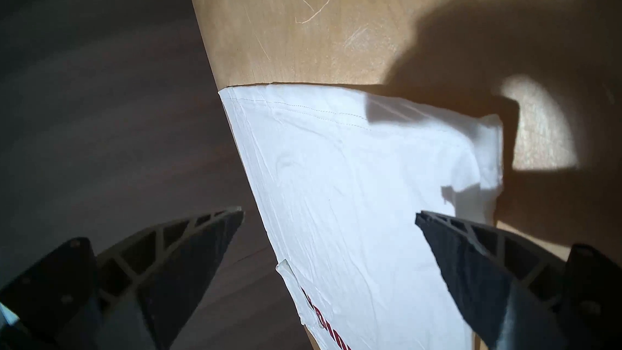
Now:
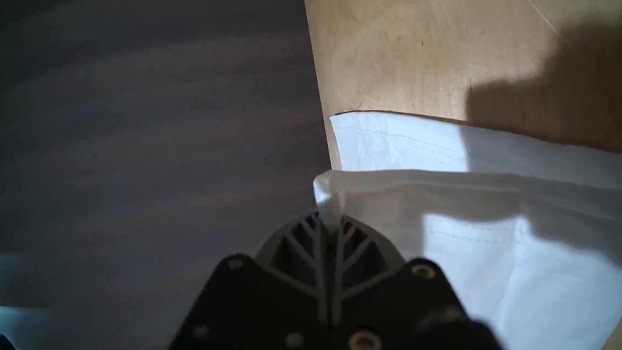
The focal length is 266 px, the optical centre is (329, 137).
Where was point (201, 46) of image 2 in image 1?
[127, 38]
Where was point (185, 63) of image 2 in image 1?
[115, 55]
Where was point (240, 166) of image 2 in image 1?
[175, 139]
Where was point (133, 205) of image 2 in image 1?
[88, 184]
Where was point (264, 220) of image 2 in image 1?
[204, 183]
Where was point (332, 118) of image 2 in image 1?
[220, 92]
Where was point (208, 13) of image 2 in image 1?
[131, 7]
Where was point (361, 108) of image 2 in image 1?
[237, 83]
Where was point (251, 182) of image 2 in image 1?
[187, 152]
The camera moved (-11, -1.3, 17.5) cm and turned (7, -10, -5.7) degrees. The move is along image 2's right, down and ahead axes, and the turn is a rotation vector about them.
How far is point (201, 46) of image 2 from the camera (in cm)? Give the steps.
In image 1: (127, 38)
Lens distortion: too large to triangulate
Depth ≈ 76.0 cm
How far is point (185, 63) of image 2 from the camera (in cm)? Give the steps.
In image 1: (115, 55)
Lens distortion: too large to triangulate
Depth ≈ 75.1 cm
